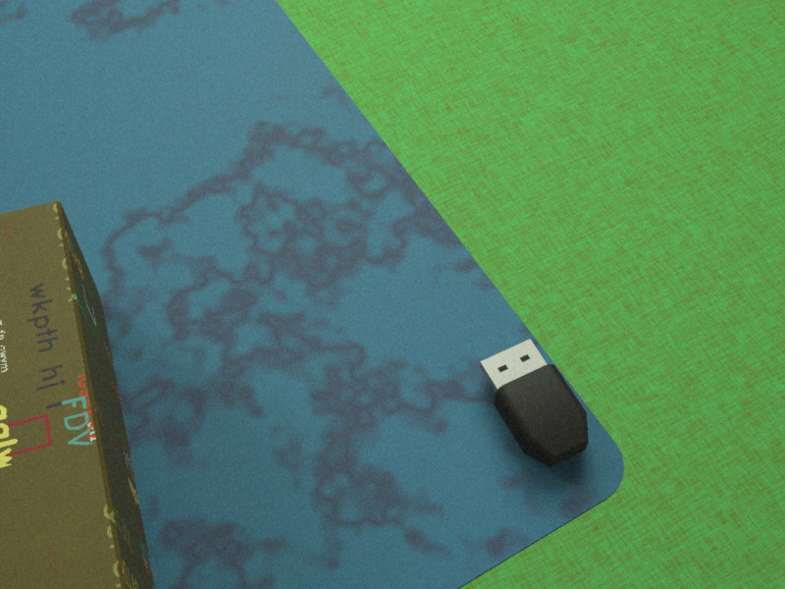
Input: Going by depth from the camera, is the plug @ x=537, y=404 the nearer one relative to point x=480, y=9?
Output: Yes
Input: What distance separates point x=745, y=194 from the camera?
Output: Around 124.0 cm
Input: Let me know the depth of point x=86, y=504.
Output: Around 20.5 cm
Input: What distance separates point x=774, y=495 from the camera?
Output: Around 104.9 cm
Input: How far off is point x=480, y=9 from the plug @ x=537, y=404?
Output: Around 120.8 cm
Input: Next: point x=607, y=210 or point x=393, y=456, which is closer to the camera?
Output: Point x=393, y=456
